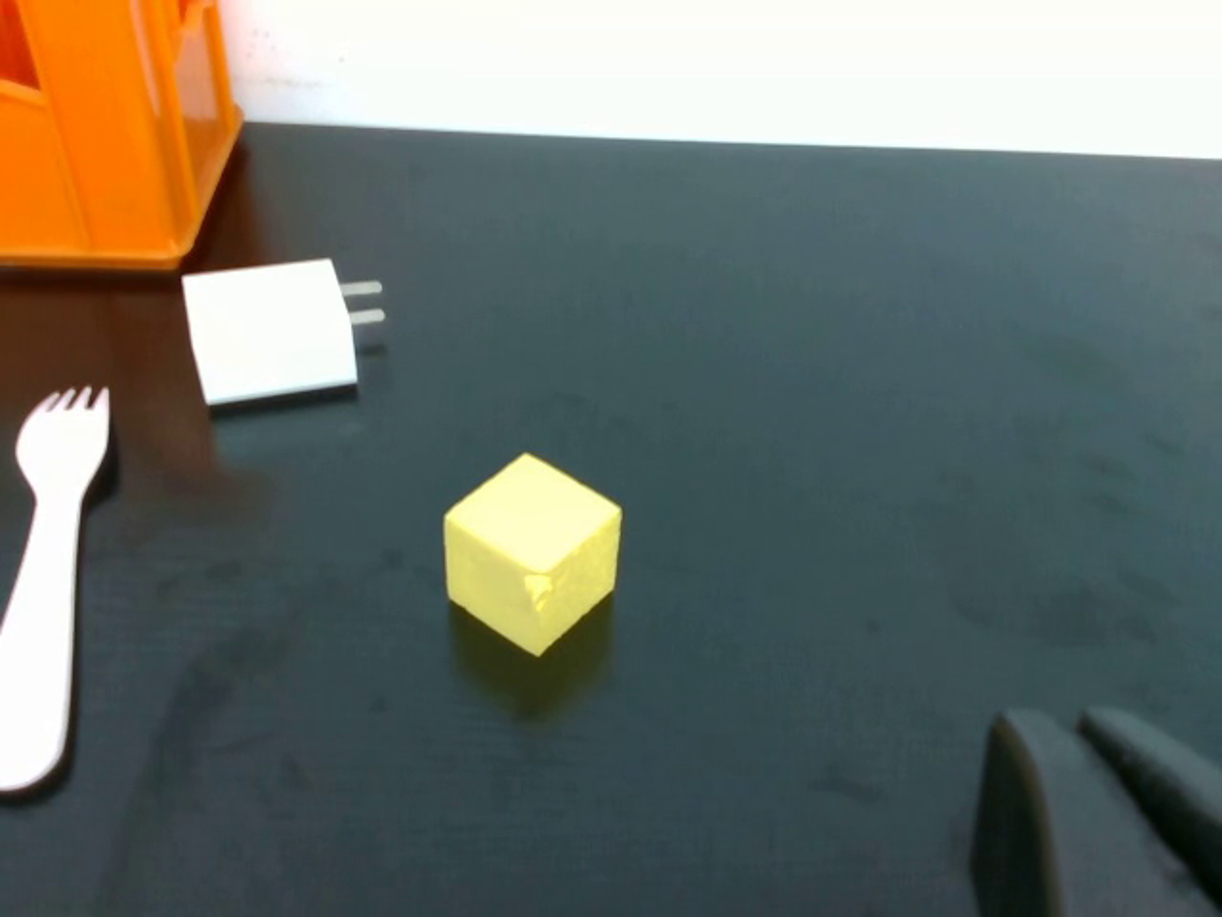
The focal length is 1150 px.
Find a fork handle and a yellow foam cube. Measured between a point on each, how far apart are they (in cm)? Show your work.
Fork handle: at (41, 619), depth ≈ 32.8 cm
Yellow foam cube: at (531, 539), depth ≈ 32.3 cm
Gap in the image plane ≈ 13.9 cm
Depth gap = 32.8 - 32.3 = 0.5 cm
Distance = √(gap in the image plane² + depth gap²) = √(13.9² + 0.5²) = 13.9 cm
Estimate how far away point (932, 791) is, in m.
0.316
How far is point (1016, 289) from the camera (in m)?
0.512
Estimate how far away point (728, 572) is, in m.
0.370
